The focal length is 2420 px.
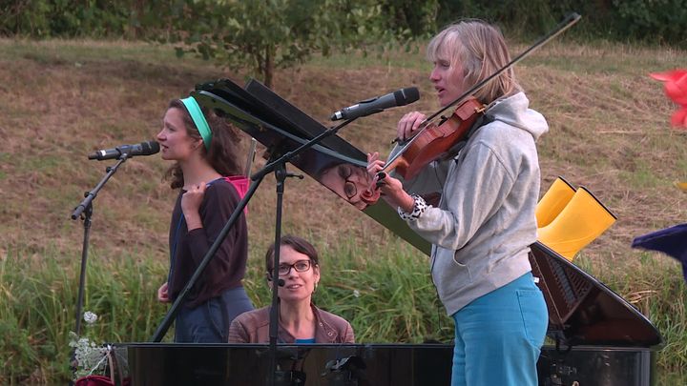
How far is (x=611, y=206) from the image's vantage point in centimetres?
1994

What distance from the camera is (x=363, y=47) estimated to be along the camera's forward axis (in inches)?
882

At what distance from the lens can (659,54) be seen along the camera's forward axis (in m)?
31.1

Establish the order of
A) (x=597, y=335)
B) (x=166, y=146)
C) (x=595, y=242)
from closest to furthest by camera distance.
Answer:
(x=597, y=335), (x=166, y=146), (x=595, y=242)

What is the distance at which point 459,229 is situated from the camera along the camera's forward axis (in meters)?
6.74

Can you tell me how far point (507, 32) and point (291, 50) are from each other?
48.5 ft

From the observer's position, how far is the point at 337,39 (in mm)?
21109

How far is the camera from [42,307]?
46.0 feet

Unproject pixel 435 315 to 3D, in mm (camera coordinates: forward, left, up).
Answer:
(14000, -532, -711)

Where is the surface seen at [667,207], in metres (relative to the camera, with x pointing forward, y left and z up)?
(19.66, -2.63, -0.12)

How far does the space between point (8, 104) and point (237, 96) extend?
14792mm

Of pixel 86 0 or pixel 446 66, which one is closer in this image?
pixel 446 66

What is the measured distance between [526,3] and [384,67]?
38.4 feet

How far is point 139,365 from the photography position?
7934mm

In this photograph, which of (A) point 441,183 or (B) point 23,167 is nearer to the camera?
(A) point 441,183

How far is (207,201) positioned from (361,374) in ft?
6.46

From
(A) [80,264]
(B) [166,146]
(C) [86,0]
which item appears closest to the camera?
(B) [166,146]

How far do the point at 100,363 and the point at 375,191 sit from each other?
2.07m

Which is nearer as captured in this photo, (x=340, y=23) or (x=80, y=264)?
(x=80, y=264)

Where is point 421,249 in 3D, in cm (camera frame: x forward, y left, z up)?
(835, -27, -19)

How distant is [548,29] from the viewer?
3653 centimetres

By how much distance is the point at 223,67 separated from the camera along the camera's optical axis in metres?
23.1

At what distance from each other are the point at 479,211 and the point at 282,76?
16675 millimetres
